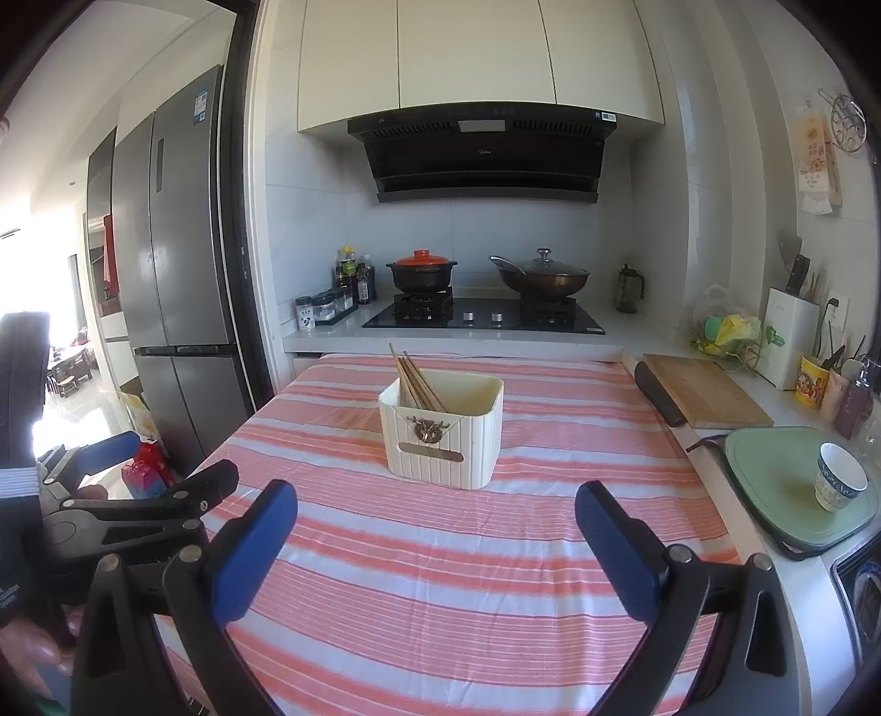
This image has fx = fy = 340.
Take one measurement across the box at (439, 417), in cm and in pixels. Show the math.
Real size: about 18.0 cm
Endpoints: (435, 483), (443, 371)
Size in the image = sqrt((443 - 435)^2 + (483 - 371)^2) = 112 px
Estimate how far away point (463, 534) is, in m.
0.395
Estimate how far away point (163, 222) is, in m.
0.854
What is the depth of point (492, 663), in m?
0.233
